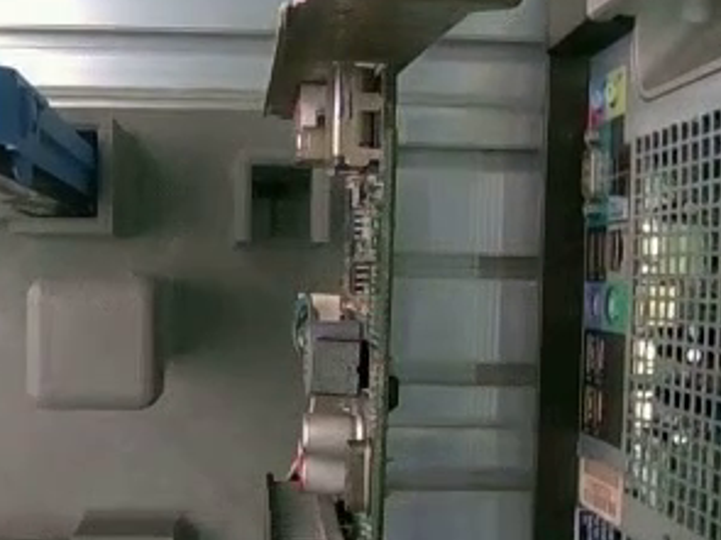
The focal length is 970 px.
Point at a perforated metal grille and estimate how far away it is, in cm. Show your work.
Pixel: (707, 206)
Edges: (699, 534), (710, 112)
Size in pixels = √((710 - 699)² + (534 - 112)²) = 422 px
True size ≈ 11.1 cm
Depth = focal length × true size / size in pixels = 970 × 11.1 / 422 = 25.5 cm
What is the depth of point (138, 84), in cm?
35.3
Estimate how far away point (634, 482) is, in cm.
29.6
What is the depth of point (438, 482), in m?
0.36
